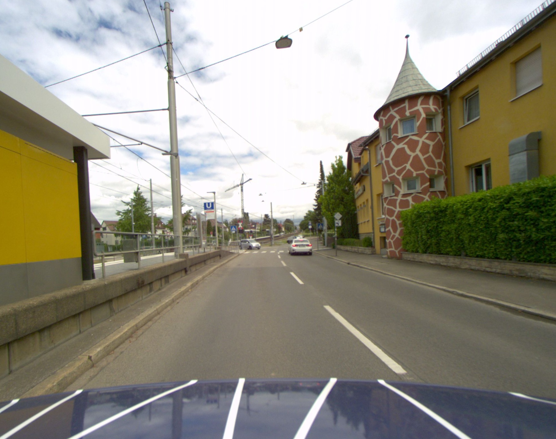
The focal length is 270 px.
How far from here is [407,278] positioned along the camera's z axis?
1046cm

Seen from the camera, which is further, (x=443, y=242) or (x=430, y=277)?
(x=443, y=242)

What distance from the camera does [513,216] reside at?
8.73 metres

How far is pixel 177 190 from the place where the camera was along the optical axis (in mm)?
10158

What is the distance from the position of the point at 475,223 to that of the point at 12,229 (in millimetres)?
12005

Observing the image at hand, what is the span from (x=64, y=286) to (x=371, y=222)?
64.6 ft

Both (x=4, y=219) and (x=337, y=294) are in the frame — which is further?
(x=337, y=294)

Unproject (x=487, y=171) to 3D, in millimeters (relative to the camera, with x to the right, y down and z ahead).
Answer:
(10392, -2336, 15562)

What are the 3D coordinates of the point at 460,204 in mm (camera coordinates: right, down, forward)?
(6379, -456, 10732)

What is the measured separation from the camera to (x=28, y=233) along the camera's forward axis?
307 cm

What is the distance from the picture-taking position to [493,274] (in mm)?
9441

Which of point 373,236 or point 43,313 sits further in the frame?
point 373,236

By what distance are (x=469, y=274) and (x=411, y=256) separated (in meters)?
3.68

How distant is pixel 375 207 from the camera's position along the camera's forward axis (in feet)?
64.0

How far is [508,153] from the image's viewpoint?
1211 centimetres

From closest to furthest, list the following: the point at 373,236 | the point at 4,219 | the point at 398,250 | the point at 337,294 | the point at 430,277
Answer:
1. the point at 4,219
2. the point at 337,294
3. the point at 430,277
4. the point at 398,250
5. the point at 373,236

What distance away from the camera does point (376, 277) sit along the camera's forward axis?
11.6 metres

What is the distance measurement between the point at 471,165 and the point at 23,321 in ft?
53.7

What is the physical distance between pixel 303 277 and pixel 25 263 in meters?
9.66

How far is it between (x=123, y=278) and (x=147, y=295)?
2.85 feet

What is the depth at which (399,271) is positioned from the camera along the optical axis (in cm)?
1218

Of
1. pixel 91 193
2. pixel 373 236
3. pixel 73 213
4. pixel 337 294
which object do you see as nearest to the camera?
pixel 73 213

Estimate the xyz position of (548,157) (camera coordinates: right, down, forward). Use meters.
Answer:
(8.93, -1.98, 10.64)
